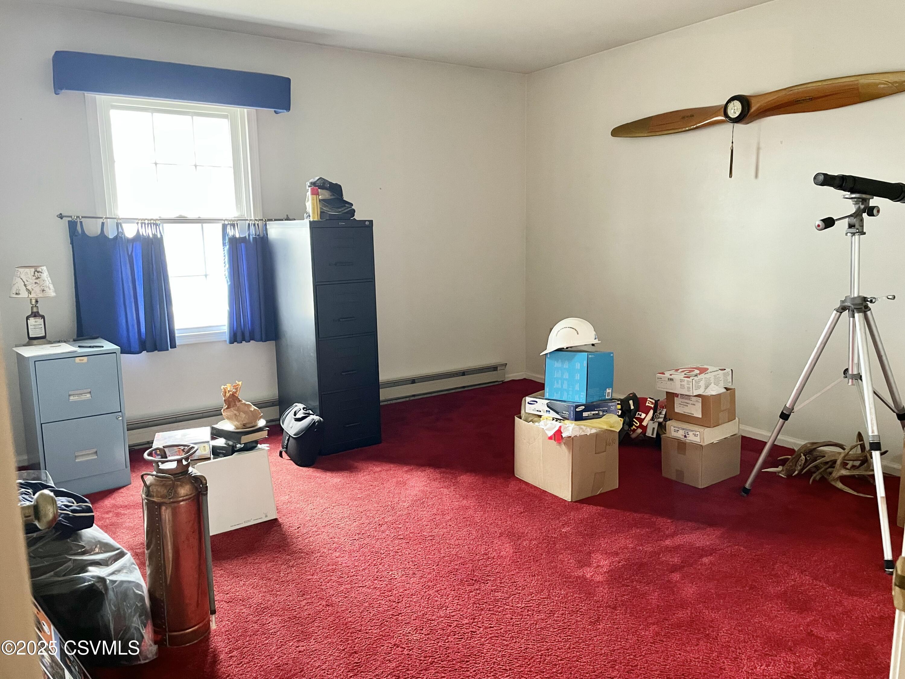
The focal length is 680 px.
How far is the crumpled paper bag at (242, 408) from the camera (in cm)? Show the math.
Endpoints: (223, 385), (251, 427)
Physical span ≈ 22.9 cm
Span in pixels = √((251 − 223)² + (427 − 385)²) = 50 px
Distance = focal length × physical span / span in pixels = 680 × 22.9 / 50 = 311.4 cm
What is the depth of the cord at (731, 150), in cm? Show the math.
Endpoints: (733, 123), (730, 178)
Physical span ≈ 31.3 cm
Span in pixels = √((733 − 730)² + (178 − 123)²) = 55 px
Distance = focal length × physical span / span in pixels = 680 × 31.3 / 55 = 387.0 cm
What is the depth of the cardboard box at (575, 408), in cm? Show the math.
Endpoints: (523, 401), (617, 412)
Physical span ≈ 47.3 cm
Span in pixels = √((617 − 523)² + (412 − 401)²) = 95 px
Distance = focal length × physical span / span in pixels = 680 × 47.3 / 95 = 338.6 cm
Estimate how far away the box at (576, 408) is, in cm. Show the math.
Endpoints: (523, 401), (617, 412)
Physical span ≈ 47.7 cm
Span in pixels = √((617 − 523)² + (412 − 401)²) = 95 px
Distance = focal length × physical span / span in pixels = 680 × 47.7 / 95 = 341.4 cm
